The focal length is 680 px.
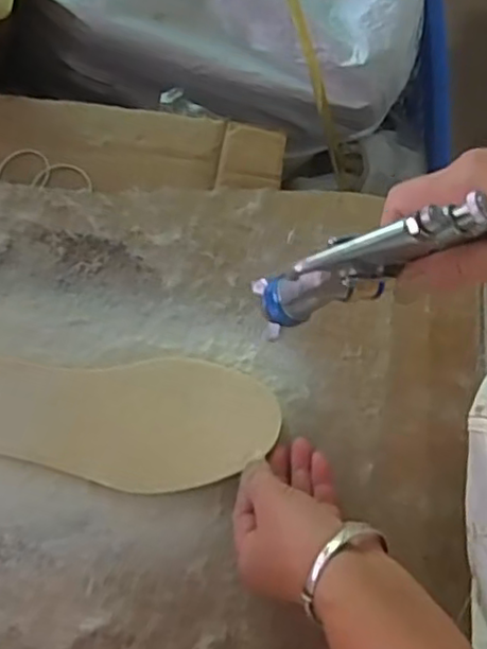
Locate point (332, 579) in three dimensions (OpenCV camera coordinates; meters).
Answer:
(0.052, 0.134, 0.408)

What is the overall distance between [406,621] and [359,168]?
22.92 inches

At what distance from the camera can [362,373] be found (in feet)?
1.826

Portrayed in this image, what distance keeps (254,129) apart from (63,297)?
22.0cm

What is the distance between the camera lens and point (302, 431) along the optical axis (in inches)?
21.47

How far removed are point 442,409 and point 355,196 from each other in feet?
0.626

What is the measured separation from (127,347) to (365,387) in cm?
18.9

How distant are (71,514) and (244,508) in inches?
4.83

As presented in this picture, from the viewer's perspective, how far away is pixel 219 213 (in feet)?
1.924

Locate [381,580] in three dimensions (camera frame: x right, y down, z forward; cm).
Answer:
(7.9, 13.6, 40.8)

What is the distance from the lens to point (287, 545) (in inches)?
17.14

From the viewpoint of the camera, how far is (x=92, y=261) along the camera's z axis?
576mm

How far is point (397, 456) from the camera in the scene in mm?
544

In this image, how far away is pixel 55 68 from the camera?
769mm

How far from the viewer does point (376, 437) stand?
1.793 feet

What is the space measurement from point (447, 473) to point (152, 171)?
13.93 inches

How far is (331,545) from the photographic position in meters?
0.429

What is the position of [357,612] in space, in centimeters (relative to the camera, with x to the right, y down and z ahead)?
(6.2, 14.5, 39.1)
